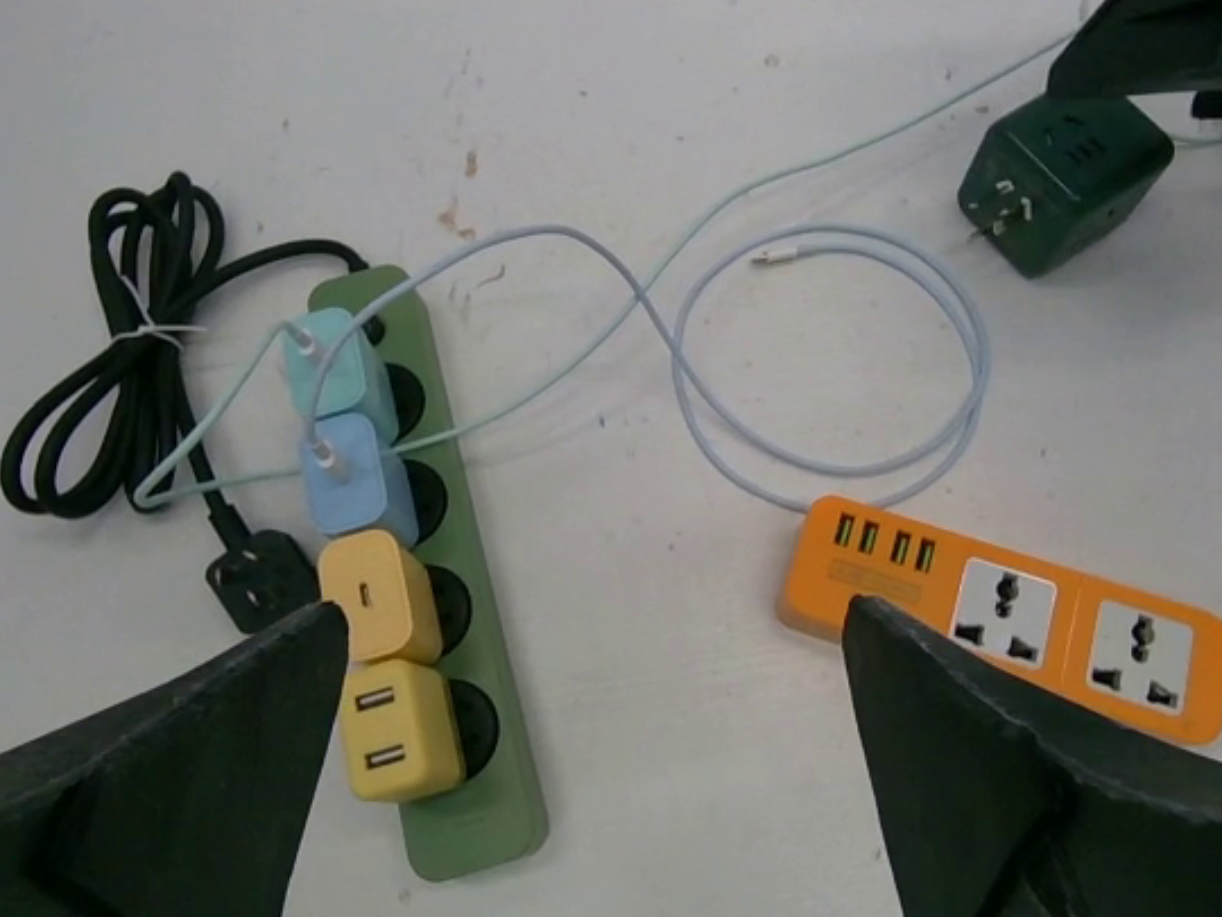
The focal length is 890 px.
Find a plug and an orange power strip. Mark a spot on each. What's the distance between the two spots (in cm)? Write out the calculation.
Plug: pixel (261, 580), depth ≈ 34.0 cm
Orange power strip: pixel (1146, 660), depth ≈ 31.1 cm
Offset in the image plane ≈ 32.8 cm
Depth offset = 34.0 - 31.1 = 2.9 cm
Total distance = sqrt(offset in the image plane^2 + depth offset^2) = sqrt(32.8^2 + 2.9^2) = 32.9 cm
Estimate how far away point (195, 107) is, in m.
0.45
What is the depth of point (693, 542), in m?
0.36
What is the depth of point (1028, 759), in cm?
8.2
